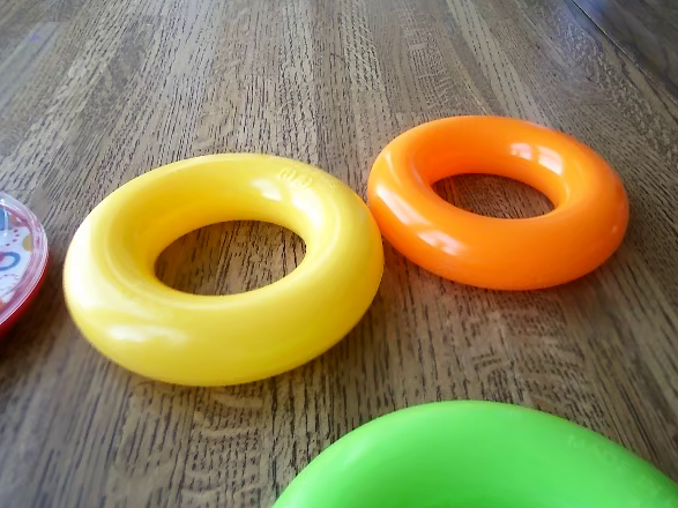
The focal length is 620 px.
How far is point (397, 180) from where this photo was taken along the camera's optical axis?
0.200 metres

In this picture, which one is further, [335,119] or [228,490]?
[335,119]

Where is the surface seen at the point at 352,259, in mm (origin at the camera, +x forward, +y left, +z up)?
(170, -4, -1)

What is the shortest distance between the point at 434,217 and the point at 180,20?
242 millimetres

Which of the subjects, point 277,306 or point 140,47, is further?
point 140,47

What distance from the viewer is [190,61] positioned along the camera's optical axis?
31.2 centimetres

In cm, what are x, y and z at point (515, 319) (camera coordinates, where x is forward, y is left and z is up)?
(18.5, -5.3, -2.0)

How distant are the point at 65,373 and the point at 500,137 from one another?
0.164 metres

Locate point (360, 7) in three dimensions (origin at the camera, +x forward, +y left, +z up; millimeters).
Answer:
(375, -14, 153)

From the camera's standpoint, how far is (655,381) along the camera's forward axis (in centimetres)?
16.9

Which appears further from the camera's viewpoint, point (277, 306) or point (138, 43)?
point (138, 43)

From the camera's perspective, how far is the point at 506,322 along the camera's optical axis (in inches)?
7.25

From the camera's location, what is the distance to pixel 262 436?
0.154 m

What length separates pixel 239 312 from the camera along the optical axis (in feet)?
0.502

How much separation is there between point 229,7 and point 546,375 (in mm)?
300

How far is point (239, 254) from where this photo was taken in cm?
20.5

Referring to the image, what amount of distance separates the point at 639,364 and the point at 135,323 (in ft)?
0.450

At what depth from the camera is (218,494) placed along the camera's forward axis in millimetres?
142

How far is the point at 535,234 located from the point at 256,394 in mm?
93

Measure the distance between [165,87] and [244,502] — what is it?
212 mm

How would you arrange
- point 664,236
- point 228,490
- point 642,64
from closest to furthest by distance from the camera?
point 228,490, point 664,236, point 642,64

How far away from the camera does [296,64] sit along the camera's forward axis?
0.313 meters

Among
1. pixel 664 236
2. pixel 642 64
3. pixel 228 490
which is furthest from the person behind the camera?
pixel 642 64
